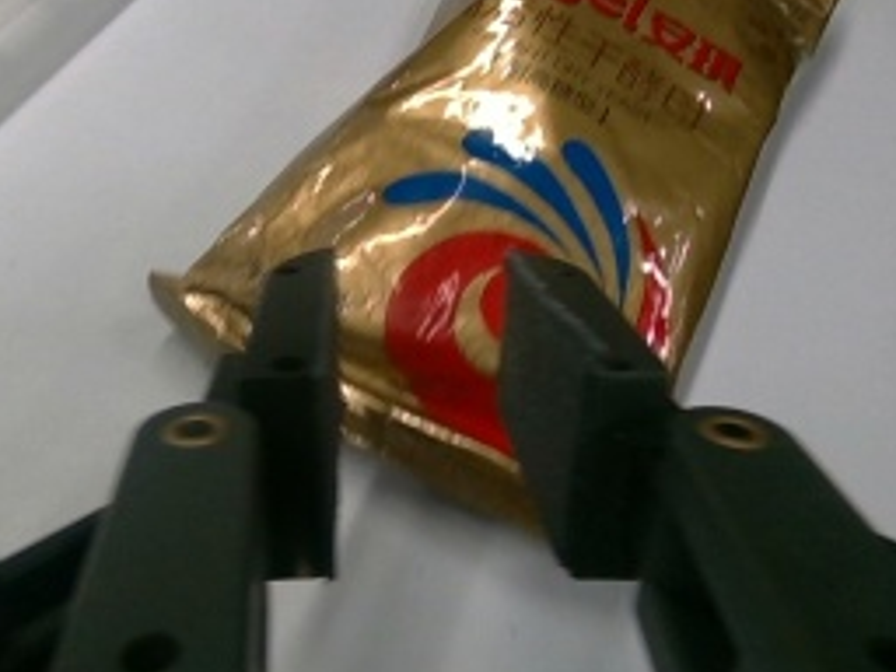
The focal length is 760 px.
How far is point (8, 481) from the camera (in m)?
0.136
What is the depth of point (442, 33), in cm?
16.6
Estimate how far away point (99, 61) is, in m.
0.194
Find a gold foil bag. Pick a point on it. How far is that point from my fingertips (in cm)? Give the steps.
Where the fingertips would meet: pixel (440, 376), depth ≈ 11.2 cm
Gold foil bag: pixel (558, 134), depth ≈ 14.9 cm
Forward = object depth − fingertip depth = 14.9 − 11.2 = 3.7 cm
Right of the fingertips ≈ 2.7 cm
Down from the fingertips ≈ -4.5 cm
Total distance = √(forward² + right² + down²) = √(3.7² + 2.7² + (-4.5)²) = 6.4 cm
